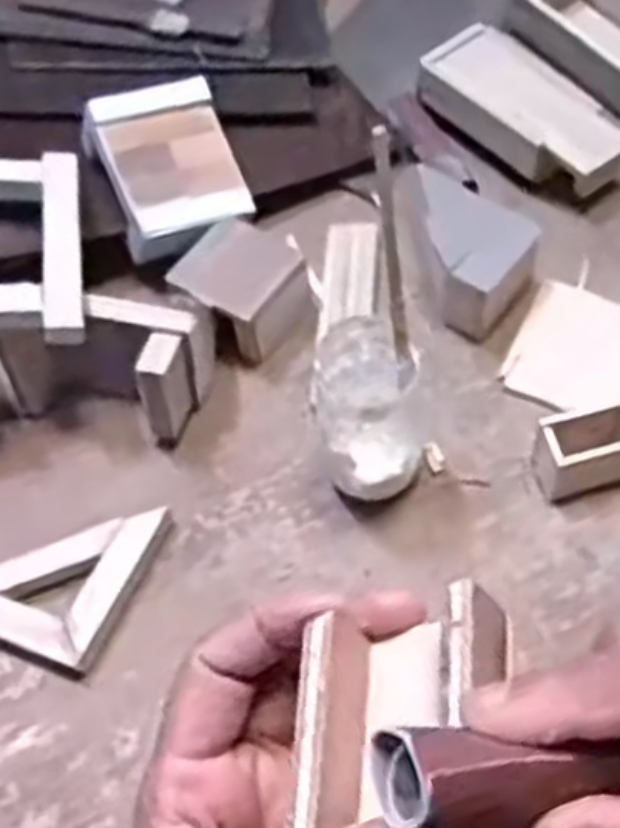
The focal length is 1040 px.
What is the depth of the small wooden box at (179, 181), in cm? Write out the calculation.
Opposite edges: (114, 94), (177, 256)
Physical span ≈ 11.5 cm
Span in pixels = sqrt((177 - 114)^2 + (256 - 94)^2) = 174 px
Depth = focal length * physical span / span in pixels = 1040 * 11.5 / 174 = 68.7 cm
